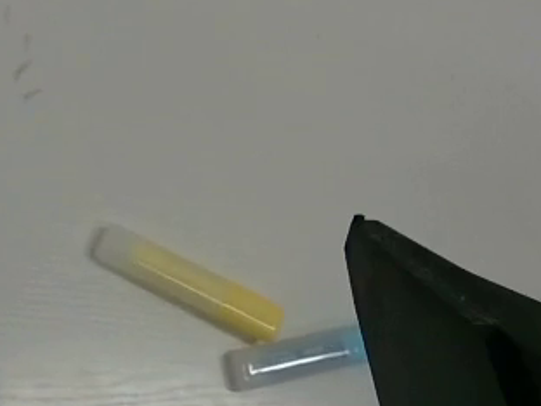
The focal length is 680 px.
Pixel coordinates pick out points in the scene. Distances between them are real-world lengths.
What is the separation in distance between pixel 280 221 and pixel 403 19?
242mm

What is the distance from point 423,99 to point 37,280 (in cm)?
34.8

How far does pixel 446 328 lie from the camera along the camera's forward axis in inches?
4.04

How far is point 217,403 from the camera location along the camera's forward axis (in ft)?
1.282

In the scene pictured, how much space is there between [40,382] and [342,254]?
21.7 centimetres

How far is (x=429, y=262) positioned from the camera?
0.119 m

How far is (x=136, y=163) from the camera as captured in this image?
413mm

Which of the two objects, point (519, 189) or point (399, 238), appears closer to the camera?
point (399, 238)

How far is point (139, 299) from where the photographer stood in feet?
1.268

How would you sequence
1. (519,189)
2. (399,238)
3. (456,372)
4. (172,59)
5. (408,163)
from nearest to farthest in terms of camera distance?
(456,372) → (399,238) → (172,59) → (408,163) → (519,189)

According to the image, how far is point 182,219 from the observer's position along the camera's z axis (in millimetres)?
417

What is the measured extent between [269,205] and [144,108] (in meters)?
0.104

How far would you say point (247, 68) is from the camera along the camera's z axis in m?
0.484

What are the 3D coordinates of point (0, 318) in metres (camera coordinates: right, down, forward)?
(-0.140, 0.060, 0.343)

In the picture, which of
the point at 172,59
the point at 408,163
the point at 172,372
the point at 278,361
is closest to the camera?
the point at 172,372

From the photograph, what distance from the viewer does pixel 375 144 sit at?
1.712 feet

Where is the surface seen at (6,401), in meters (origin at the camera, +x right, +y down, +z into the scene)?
(-0.132, 0.099, 0.332)

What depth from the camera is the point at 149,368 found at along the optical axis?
0.377 m

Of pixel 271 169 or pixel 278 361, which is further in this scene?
pixel 271 169

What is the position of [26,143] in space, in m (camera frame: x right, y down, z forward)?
(-0.142, -0.035, 0.381)

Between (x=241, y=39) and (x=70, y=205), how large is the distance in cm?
18.8

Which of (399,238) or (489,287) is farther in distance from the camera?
(399,238)

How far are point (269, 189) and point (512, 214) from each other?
0.224 m
